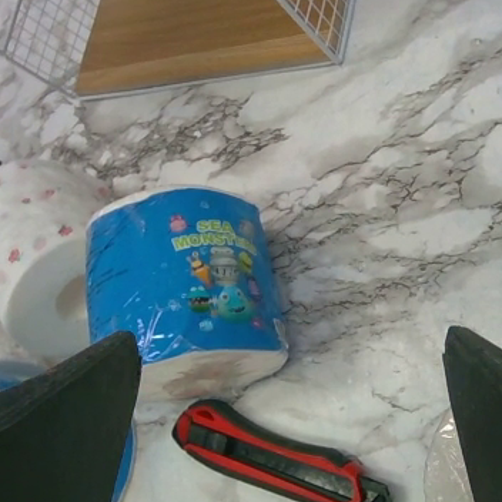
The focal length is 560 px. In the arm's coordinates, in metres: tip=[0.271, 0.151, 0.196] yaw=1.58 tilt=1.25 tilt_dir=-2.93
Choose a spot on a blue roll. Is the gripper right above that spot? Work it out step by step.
Blue roll: at (180, 273)
Where the gripper would land: (478, 398)
Error right in the picture ≈ -0.122 m
Error up in the picture ≈ 0.065 m
Picture right, in the arm's axes = (cos(yaw), sin(yaw)) = (cos(1.58), sin(1.58)) = (-0.009, 1.000)
Picture up, in the arm's axes = (-sin(yaw), cos(yaw)) = (-1.000, -0.009)
Move = error right · picture right + error up · picture up = -0.122 · (-0.009, 1.000) + 0.065 · (-1.000, -0.009) = (-0.064, -0.123) m
Target = tip + move = (0.271, 0.151) + (-0.064, -0.123) = (0.207, 0.028) m
Length of the move = √((-0.064)² + (-0.123)²) = 0.139 m
Lined up (within 0.02 m)? 0.139 ≥ 0.02, so no
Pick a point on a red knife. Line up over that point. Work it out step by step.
Red knife: at (318, 477)
Where the gripper would land: (478, 398)
Error right in the picture ≈ -0.090 m
Error up in the picture ≈ -0.039 m
Picture right, in the arm's axes = (cos(yaw), sin(yaw)) = (cos(1.58), sin(1.58)) = (-0.009, 1.000)
Picture up, in the arm's axes = (-sin(yaw), cos(yaw)) = (-1.000, -0.009)
Move = error right · picture right + error up · picture up = -0.090 · (-0.009, 1.000) + (-0.039) · (-1.000, -0.009) = (0.040, -0.090) m
Target = tip + move = (0.271, 0.151) + (0.040, -0.090) = (0.311, 0.061) m
Length of the move = √(0.040² + (-0.090)²) = 0.098 m
Lined up before moving (within 0.02 m)? 0.098 ≥ 0.02, so no
